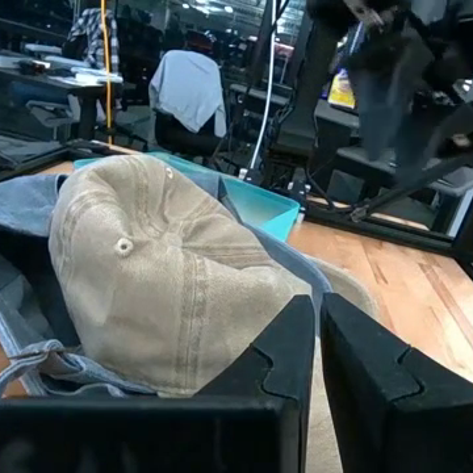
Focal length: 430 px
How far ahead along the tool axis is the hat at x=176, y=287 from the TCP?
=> ~87 millimeters.
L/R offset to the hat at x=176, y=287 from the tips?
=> Left: 59 millimeters.
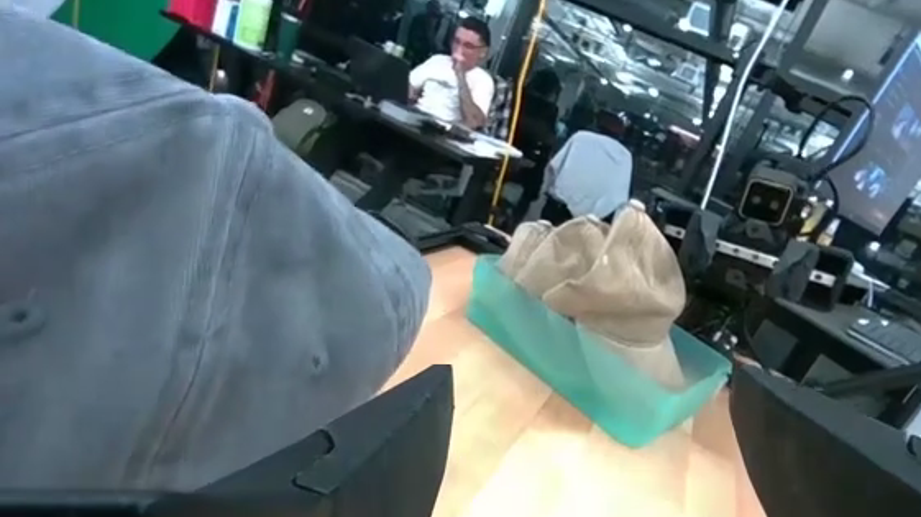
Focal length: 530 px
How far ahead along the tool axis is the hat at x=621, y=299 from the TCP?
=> ~343 millimeters.
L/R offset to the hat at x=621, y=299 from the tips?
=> Right: 69 millimeters.
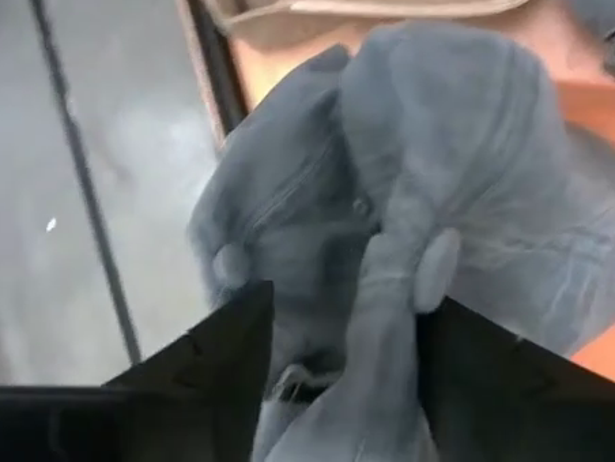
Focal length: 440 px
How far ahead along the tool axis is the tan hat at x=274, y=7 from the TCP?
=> ~204 millimeters.
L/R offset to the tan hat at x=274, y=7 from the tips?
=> Left: 27 millimeters.
